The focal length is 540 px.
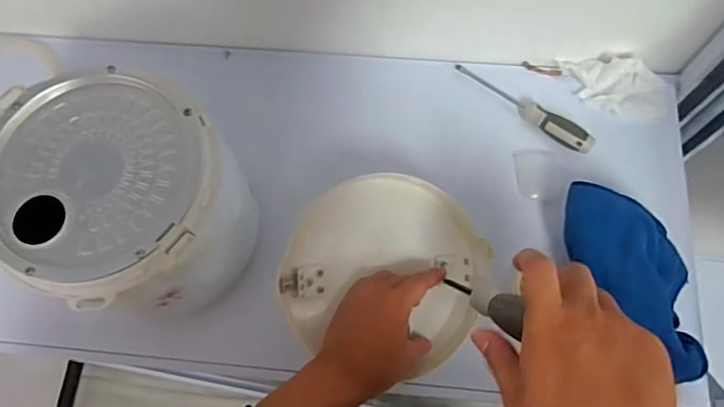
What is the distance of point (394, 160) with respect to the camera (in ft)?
2.13

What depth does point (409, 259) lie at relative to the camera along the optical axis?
0.56m

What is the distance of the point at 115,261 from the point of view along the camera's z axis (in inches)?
16.10

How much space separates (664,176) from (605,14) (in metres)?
0.20

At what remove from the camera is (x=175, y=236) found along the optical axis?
419mm

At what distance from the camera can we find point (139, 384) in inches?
57.07

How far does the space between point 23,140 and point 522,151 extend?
20.01 inches

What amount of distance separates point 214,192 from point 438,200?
0.23m

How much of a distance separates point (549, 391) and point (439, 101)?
423mm

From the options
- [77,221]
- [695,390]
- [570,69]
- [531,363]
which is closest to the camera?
[531,363]

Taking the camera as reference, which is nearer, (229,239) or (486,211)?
(229,239)

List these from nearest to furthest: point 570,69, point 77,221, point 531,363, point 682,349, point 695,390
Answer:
point 531,363, point 77,221, point 682,349, point 695,390, point 570,69

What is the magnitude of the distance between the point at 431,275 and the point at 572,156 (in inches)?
9.45

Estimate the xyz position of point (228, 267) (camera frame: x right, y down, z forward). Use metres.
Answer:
(-0.137, 0.065, 0.548)

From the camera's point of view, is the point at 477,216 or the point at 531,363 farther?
the point at 477,216

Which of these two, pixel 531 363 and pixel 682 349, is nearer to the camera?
pixel 531 363

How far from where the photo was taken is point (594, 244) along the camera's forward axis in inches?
20.48

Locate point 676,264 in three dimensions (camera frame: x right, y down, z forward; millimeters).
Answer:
(331, 64, 564)

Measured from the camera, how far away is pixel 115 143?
0.45m

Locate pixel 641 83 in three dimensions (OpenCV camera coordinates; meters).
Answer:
(0.341, -0.147, 0.656)

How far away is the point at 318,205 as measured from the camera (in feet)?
1.76

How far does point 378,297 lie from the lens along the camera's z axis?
494 millimetres

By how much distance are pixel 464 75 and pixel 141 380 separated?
124.1cm
